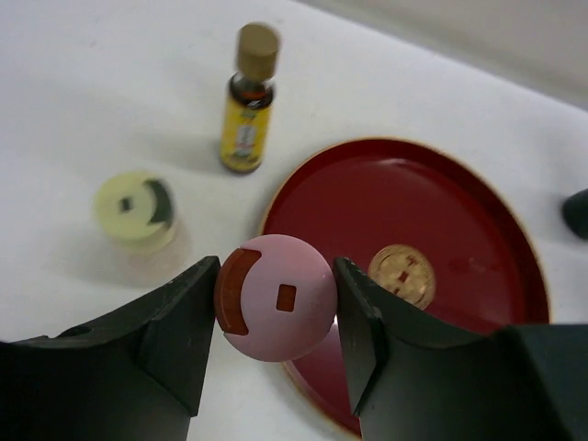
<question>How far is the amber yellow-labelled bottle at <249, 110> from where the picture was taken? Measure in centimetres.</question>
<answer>27.4 centimetres</answer>
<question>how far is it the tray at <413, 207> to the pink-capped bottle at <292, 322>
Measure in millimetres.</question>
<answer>296 millimetres</answer>
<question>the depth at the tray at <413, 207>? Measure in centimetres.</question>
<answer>38.9 centimetres</answer>
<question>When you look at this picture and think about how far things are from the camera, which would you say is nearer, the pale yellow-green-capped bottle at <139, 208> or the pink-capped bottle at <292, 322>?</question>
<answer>the pink-capped bottle</answer>
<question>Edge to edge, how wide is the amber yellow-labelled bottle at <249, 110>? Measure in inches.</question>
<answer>1.3 inches</answer>
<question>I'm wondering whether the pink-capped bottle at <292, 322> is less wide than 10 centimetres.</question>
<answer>yes</answer>
